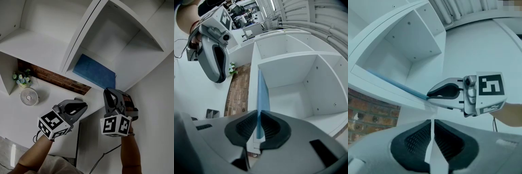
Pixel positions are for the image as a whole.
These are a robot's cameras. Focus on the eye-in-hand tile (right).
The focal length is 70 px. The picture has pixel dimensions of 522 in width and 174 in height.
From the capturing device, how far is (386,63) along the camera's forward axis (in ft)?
1.084

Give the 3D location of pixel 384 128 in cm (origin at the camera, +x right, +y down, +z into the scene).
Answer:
(-30.4, 25.3, 33.4)

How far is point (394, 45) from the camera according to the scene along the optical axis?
35.0 cm

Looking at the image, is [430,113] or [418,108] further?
[430,113]

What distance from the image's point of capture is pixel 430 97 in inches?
7.70

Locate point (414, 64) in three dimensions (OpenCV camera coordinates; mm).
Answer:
(-146, -166, 476)

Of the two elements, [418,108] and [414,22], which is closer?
[418,108]

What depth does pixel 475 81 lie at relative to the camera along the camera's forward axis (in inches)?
5.91

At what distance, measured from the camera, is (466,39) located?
82.3 centimetres

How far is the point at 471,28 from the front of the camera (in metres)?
0.881

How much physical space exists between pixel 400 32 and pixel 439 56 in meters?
0.248

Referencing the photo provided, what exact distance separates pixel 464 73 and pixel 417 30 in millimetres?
541

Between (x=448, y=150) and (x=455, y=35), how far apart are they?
4.449 feet

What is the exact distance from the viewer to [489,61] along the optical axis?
54.8 centimetres

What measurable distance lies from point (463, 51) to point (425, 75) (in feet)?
2.162

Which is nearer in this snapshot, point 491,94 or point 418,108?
point 491,94

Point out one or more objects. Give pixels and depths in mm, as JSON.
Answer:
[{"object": "book", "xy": [389, 82], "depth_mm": 127}]

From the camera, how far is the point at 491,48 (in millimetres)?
580
